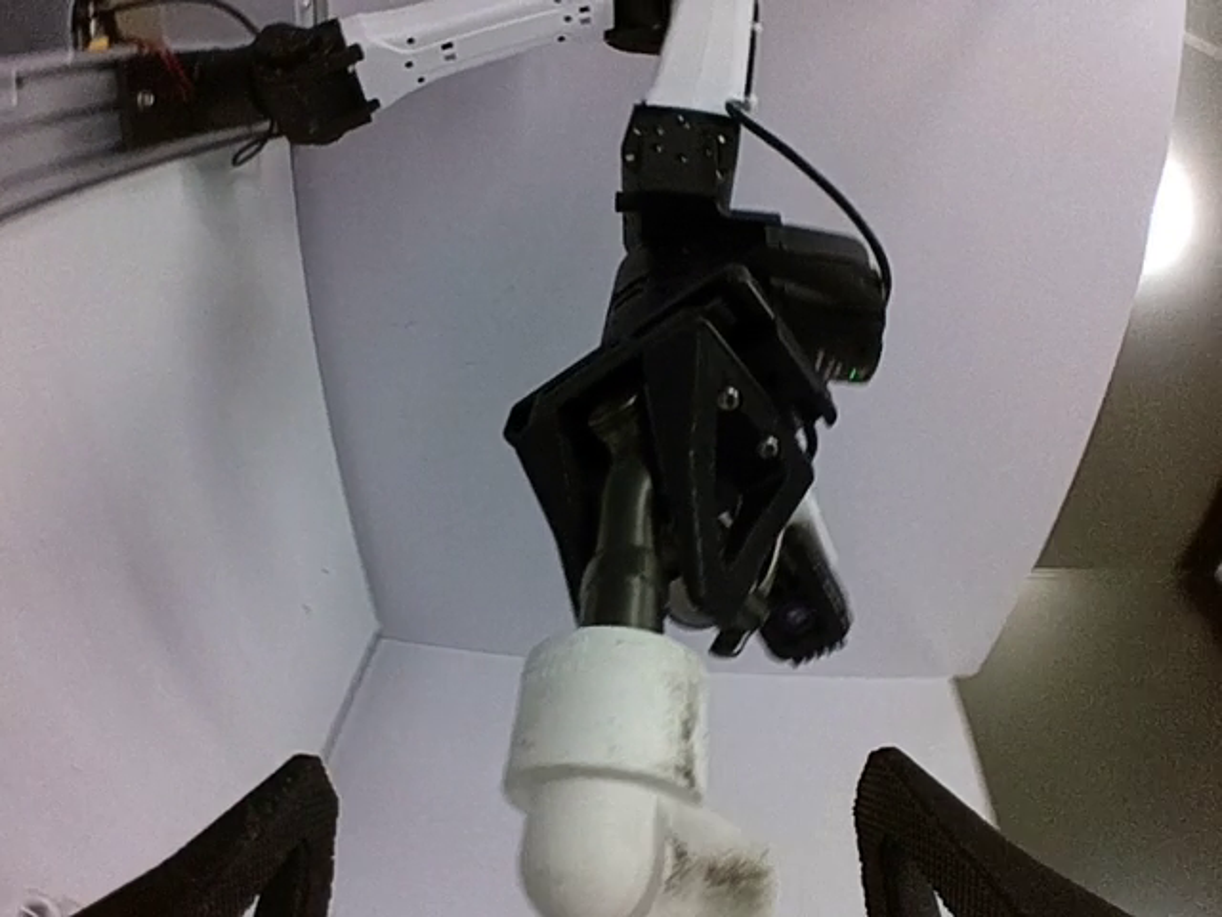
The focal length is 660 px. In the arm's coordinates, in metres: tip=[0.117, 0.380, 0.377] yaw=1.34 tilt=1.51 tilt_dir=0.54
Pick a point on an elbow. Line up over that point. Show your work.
Elbow: at (611, 767)
Spot straight below the gripper: (611, 789)
Error right in the image ~ 0.004 m
Error up in the image ~ -0.002 m
Image right, in the arm's axes = (cos(yaw), sin(yaw)) = (cos(1.34), sin(1.34)) = (0.229, 0.973)
Image up, in the arm's axes = (-sin(yaw), cos(yaw)) = (-0.973, 0.229)
Move = error right * image right + error up * image up = 0.004 * (0.229, 0.973) + (-0.002) * (-0.973, 0.229) = (0.003, 0.003) m
New position = tip + move = (0.117, 0.380) + (0.003, 0.003) = (0.120, 0.383) m
Distance to move = sqrt(0.003**2 + 0.003**2) = 0.004 m
Lined up already (within 0.02 m)? 0.004 < 0.02, so yes
